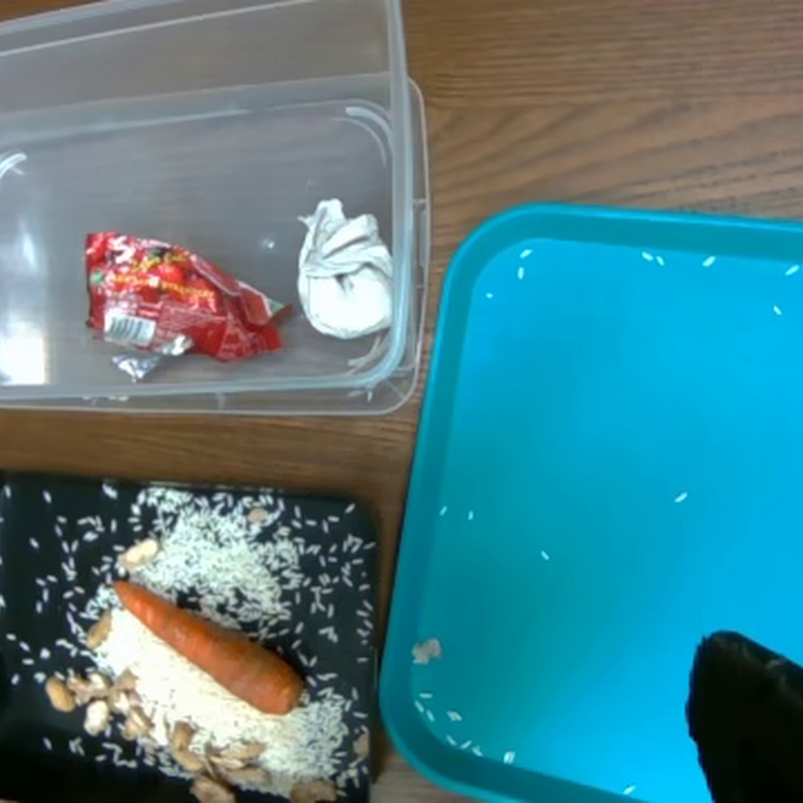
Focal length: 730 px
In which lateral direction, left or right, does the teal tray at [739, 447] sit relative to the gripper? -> right
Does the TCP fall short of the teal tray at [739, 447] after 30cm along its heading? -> no
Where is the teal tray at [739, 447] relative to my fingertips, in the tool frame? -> right by 19.1cm; down by 10.1cm; forward by 23.6cm
